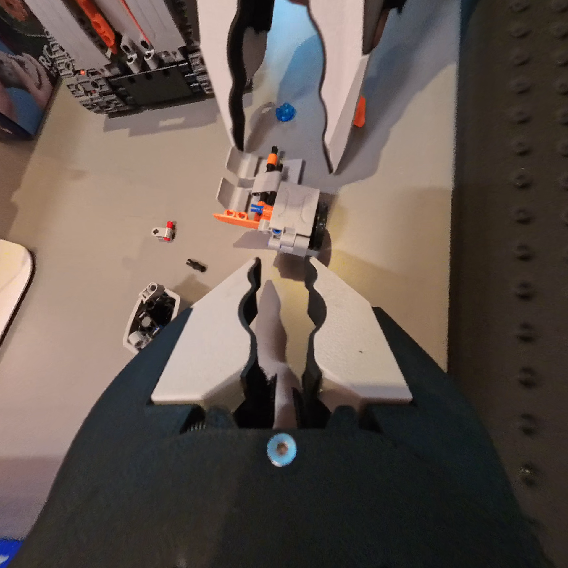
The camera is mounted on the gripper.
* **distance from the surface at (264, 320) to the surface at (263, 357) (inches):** 1.0
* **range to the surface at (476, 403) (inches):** 4.9
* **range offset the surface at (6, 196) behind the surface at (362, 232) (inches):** 2.8
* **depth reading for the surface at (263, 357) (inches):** 6.4
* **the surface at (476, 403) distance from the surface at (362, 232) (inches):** 4.6
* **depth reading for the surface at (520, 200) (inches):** 5.4
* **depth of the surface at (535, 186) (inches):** 5.4
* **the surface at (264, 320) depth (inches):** 6.7
